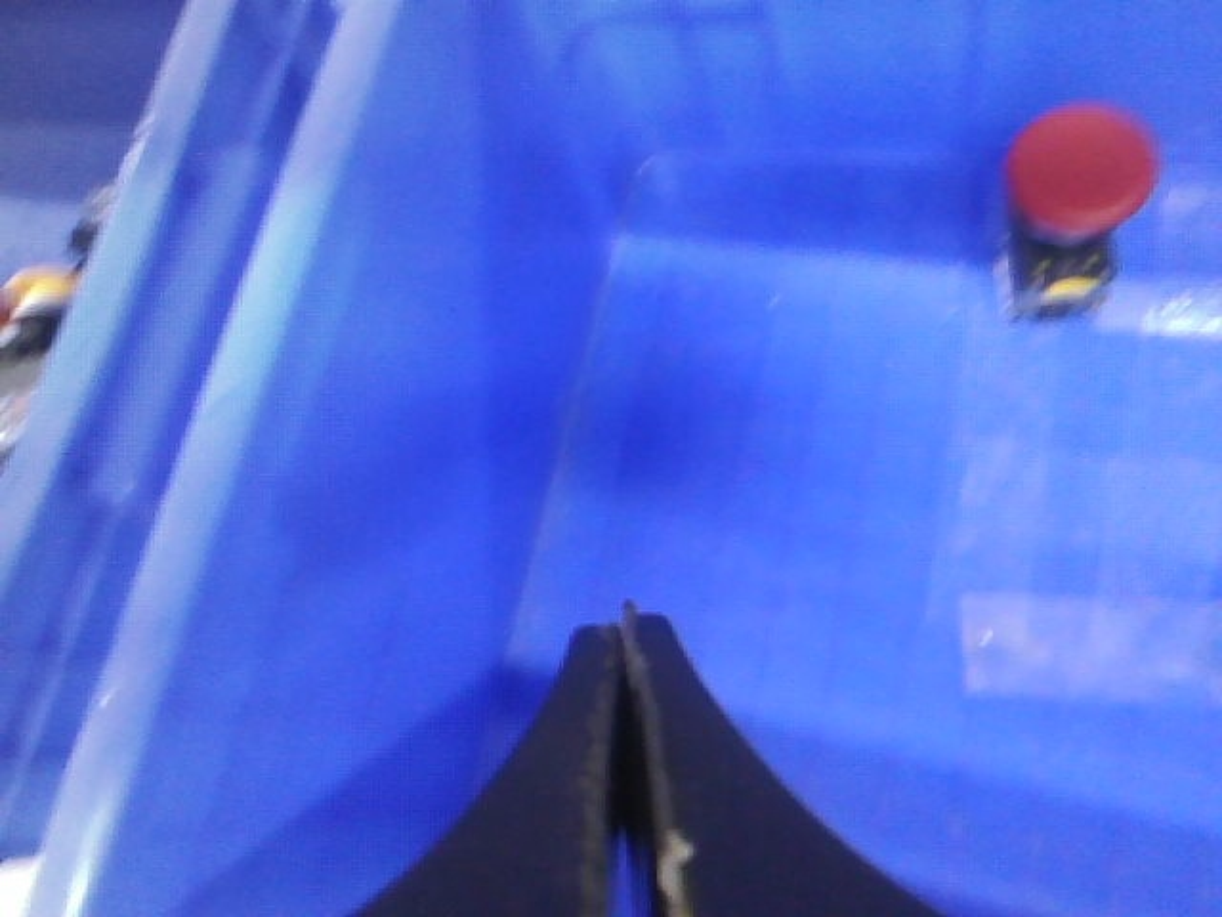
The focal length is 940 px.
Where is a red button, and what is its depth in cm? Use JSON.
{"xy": [1083, 161], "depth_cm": 26.2}
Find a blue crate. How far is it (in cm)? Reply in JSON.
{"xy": [617, 314], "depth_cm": 37.7}
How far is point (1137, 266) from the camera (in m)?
0.323
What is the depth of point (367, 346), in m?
0.245
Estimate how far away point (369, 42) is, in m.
0.240
